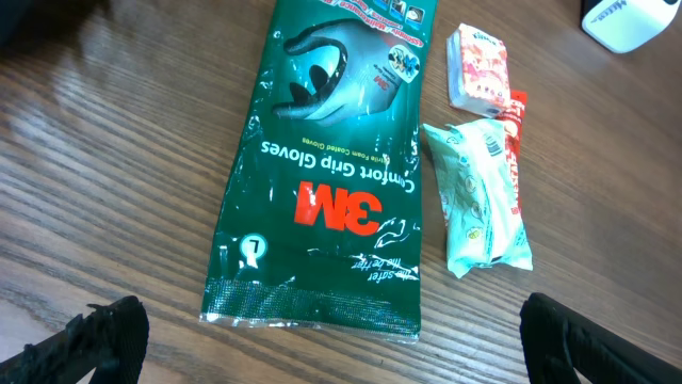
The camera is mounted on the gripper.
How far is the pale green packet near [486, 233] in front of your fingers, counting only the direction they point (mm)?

136 mm.

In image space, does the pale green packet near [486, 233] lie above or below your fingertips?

Above.

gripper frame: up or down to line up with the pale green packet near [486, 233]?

Down.

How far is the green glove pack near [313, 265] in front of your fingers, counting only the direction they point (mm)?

103 mm.

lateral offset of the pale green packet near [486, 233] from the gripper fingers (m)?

Right: 0.103 m.

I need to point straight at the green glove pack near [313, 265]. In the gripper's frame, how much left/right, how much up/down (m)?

Left: 0.017 m, down: 0.063 m.

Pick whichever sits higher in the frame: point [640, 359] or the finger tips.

The finger tips.

